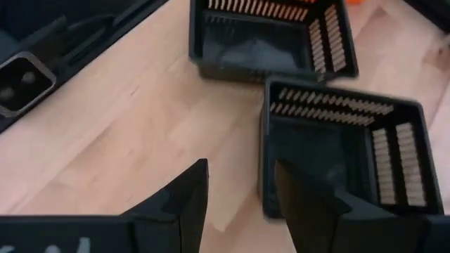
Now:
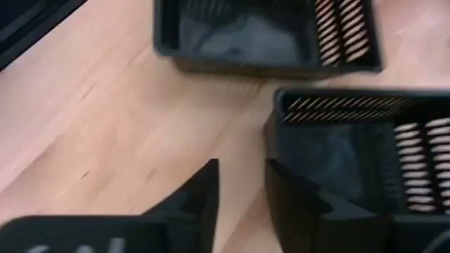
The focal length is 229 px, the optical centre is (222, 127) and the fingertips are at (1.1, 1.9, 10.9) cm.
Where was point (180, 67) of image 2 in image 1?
[203, 73]
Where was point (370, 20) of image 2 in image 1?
[348, 39]
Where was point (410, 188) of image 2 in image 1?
[382, 184]
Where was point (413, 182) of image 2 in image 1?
[384, 179]
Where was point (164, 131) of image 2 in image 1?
[189, 124]
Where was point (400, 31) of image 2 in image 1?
[380, 52]
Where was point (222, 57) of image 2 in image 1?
[235, 64]
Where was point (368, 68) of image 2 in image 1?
[347, 74]
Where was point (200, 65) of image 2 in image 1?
[218, 71]
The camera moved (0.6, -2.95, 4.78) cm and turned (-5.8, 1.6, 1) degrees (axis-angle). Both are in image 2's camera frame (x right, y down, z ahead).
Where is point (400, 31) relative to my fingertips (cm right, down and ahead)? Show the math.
In image 1: (380, 52)
Lens distortion: small
With the camera's turn undone = (380, 52) rotated by (5.8, -1.6, -1) degrees = (375, 24)
Disparity in x = 375 - 400 = -25 px
Pixels from centre = 375 - 222 = 153 px
Depth = (focal length * move right - pixels from centre * move ahead) / disparity = (229 * 0.6 - 153 * 4.78) / (-25) = (137.4 - 731.34) / (-25) = -593.94 / (-25) = 23.8 cm
Right of the camera: about 18.7 cm
Down from the camera: about -10.2 cm
Offset = (right, down, depth) - fingertips = (18.7, -10.2, 23.8) - (1.1, 1.9, 10.9) = (17.6, -12.1, 12.9) cm
Would closing now pinch that exact spot? no
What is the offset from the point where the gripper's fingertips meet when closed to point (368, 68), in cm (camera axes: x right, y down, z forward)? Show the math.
In image 1: (347, 74)
Lens distortion: small
With the camera's turn undone = (347, 74) rotated by (5.8, -1.6, -1) degrees = (341, 48)
Disparity in x = 341 - 368 = -27 px
Pixels from centre = 341 - 222 = 119 px
Depth = (focal length * move right - pixels from centre * move ahead) / disparity = (229 * 0.6 - 119 * 4.78) / (-27) = (137.4 - 568.82) / (-27) = -431.42 / (-27) = 16.0 cm
Right of the camera = (x - centre x) * depth / focal length = (368 - 222) * 16.0 / 229 = 10.2 cm
Down from the camera = (y - centre y) * depth / focal length = (68 - 127) * 16.0 / 229 = -4.1 cm
Offset = (right, down, depth) - fingertips = (10.2, -4.1, 16.0) - (1.1, 1.9, 10.9) = (9.1, -6.0, 5.1) cm
Would closing now pinch that exact spot? no
